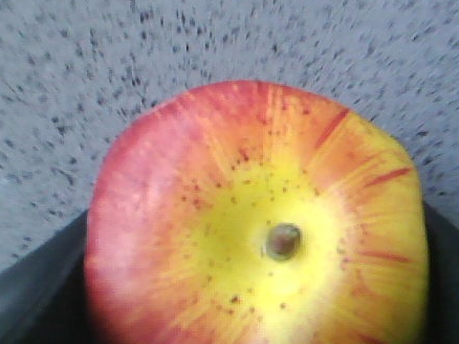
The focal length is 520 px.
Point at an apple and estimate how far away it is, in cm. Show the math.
Position in the image: (258, 242)
Opposite edges: (88, 226), (423, 226)
Size in the image = 423 - 88 = 335 px
True size ≈ 6.2 cm
Depth = focal length · true size / size in the image = 520 · 6.2 / 335 = 9.6 cm
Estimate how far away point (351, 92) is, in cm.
18.0
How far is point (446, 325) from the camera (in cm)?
8.0
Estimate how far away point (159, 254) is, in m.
0.09
